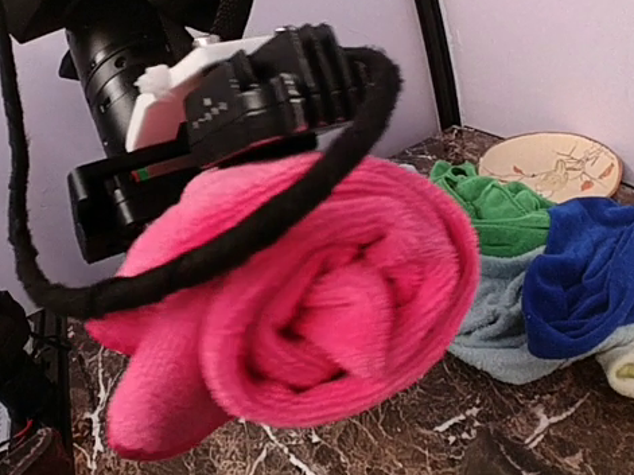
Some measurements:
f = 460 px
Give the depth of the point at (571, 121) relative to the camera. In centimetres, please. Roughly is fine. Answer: 58cm
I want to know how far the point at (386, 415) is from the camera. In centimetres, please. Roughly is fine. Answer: 35cm
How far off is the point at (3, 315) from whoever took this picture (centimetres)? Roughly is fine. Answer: 37cm
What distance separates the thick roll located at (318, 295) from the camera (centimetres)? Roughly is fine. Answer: 9cm
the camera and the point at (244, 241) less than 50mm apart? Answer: No
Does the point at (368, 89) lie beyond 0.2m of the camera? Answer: No
